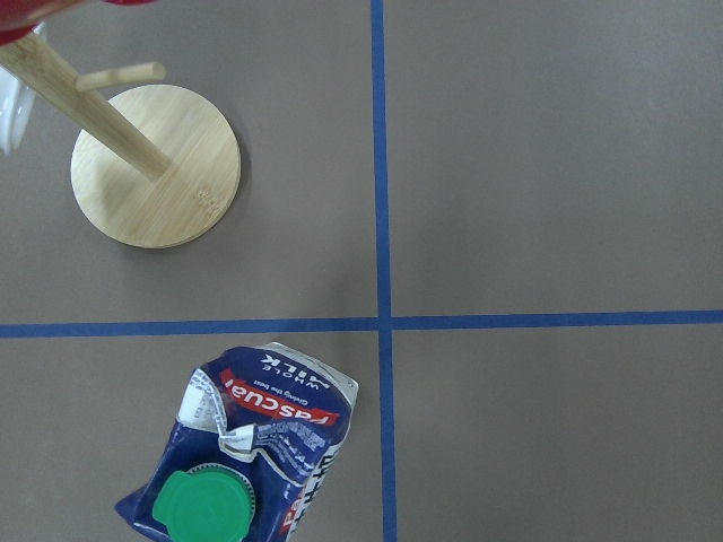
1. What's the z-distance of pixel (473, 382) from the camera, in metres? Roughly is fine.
0.39 m
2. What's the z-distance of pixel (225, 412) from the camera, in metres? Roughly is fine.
0.19 m
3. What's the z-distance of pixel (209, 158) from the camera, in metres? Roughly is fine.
0.40 m
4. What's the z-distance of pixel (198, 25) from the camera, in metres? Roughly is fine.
0.42 m
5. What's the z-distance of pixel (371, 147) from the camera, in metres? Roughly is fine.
0.41 m
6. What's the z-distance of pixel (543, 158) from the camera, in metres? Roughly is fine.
0.41 m
